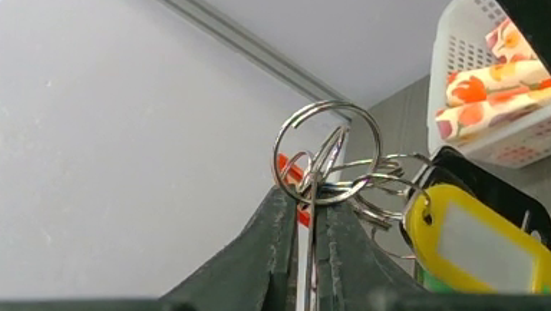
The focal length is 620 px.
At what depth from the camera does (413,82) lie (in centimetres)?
99.0

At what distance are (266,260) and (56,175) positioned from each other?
767mm

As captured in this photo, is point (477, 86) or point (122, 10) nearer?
point (477, 86)

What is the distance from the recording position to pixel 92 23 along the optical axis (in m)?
0.898

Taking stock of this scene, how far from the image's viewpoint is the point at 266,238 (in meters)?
0.106

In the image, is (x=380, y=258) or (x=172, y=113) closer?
(x=380, y=258)

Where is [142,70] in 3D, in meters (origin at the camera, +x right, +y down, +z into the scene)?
(-0.195, -0.126, 0.927)

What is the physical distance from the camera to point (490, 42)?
782mm

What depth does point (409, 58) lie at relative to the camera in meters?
0.981

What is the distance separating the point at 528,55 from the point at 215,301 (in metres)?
0.718

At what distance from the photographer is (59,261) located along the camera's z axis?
30.79 inches

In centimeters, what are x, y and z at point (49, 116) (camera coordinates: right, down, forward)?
(-29.4, -5.1, 82.7)

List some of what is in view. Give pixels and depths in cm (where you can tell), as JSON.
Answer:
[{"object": "grey ring", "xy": [376, 141]}, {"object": "yellow tag", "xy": [482, 242], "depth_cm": 13.9}]

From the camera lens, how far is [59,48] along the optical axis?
0.859m

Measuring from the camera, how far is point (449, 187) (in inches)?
5.55

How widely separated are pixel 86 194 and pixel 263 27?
39.1cm

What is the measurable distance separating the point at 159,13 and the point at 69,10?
0.464 ft

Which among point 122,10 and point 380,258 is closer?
point 380,258
